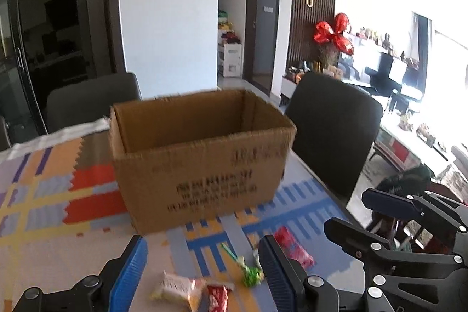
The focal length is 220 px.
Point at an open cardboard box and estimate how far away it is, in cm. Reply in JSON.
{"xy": [201, 162], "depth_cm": 24.8}
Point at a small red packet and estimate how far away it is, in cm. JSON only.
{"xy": [216, 306], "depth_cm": 22.2}
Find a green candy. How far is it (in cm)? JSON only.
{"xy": [251, 273], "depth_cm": 24.9}
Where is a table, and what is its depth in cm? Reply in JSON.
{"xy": [93, 146], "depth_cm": 50.7}
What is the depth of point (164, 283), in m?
0.234
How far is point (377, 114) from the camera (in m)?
0.500
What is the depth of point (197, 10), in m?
1.016
